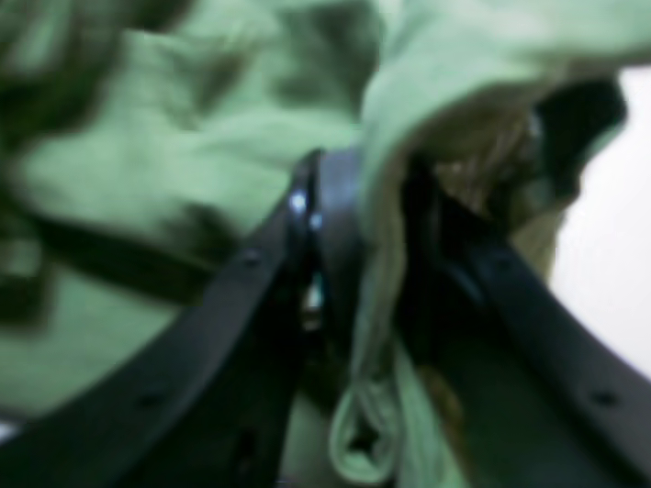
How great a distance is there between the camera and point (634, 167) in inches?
7.17

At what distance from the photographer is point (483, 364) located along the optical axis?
7.5cm

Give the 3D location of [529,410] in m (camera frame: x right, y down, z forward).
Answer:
(0.026, 0.021, 0.062)

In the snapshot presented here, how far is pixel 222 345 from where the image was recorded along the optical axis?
0.224ft

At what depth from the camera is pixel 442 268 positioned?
84 millimetres

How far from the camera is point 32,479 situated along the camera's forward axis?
0.05 meters

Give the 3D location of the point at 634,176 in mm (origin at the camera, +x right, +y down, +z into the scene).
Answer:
(120, -26, 182)

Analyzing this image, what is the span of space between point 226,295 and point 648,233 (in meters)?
0.17

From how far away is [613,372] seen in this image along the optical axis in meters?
0.06

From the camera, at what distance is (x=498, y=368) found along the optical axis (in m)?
0.07

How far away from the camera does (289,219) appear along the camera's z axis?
0.314 ft

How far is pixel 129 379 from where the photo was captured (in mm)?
64

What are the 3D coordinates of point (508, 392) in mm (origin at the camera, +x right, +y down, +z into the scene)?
(25, 20, 67)
